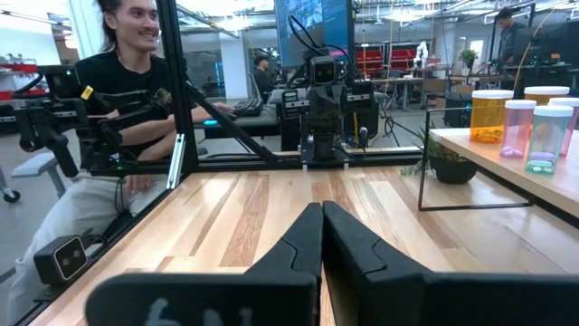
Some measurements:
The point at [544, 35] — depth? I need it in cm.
Its depth is about 373 centimetres.
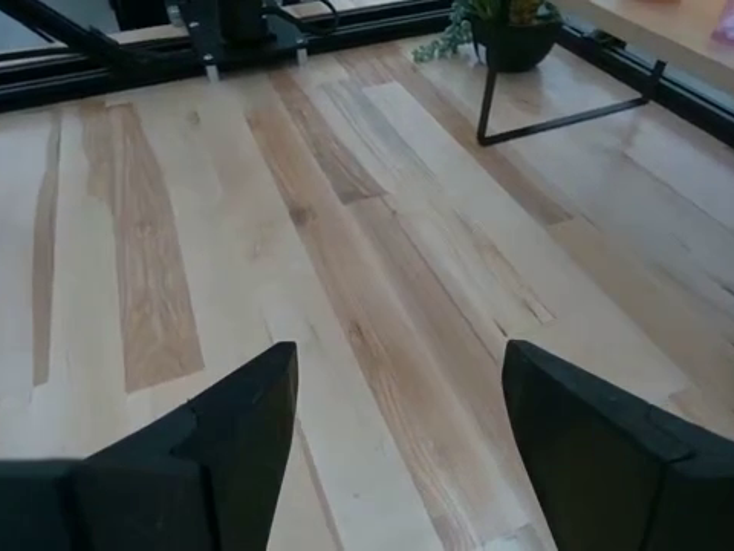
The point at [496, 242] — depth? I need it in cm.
Its depth is about 37 centimetres.
